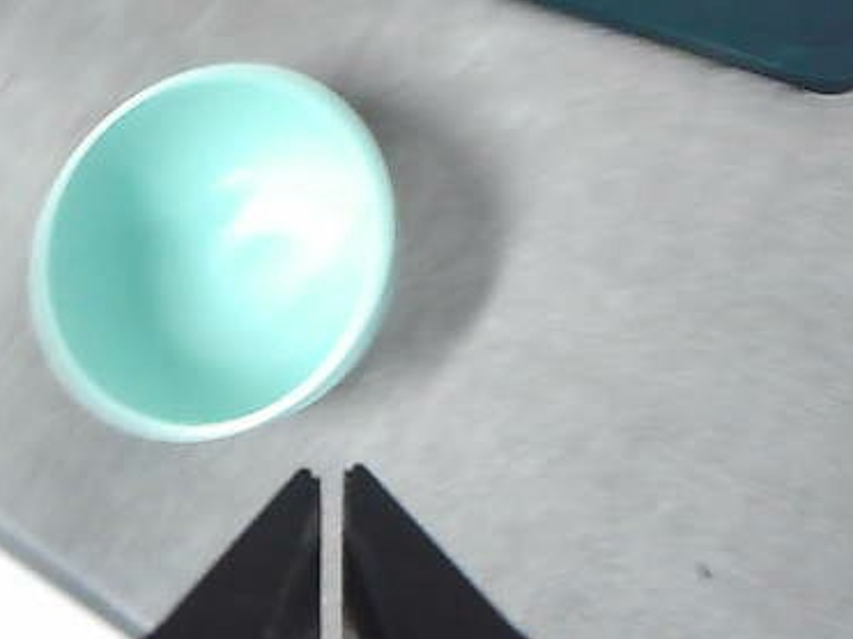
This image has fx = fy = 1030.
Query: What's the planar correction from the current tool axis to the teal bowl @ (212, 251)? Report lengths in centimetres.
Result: To line the gripper up with the teal bowl @ (212, 251) in its own frame, it should move 4.2 centimetres to the left and 6.4 centimetres down.
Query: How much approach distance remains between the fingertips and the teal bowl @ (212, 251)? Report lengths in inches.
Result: Close to 9.8 inches.
